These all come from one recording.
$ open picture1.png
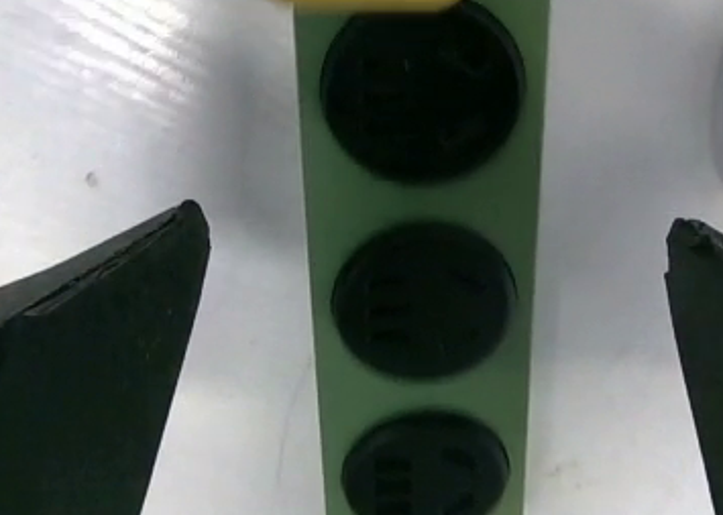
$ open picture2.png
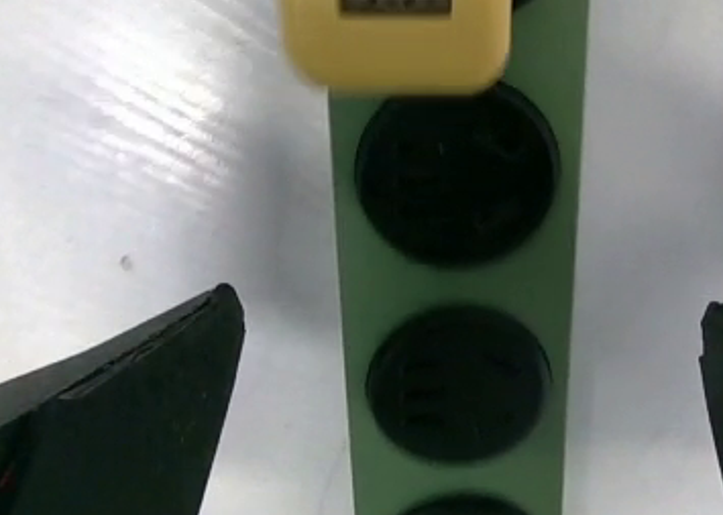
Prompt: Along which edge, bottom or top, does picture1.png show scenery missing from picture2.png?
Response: bottom

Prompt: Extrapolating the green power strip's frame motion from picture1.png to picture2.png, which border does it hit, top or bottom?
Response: bottom

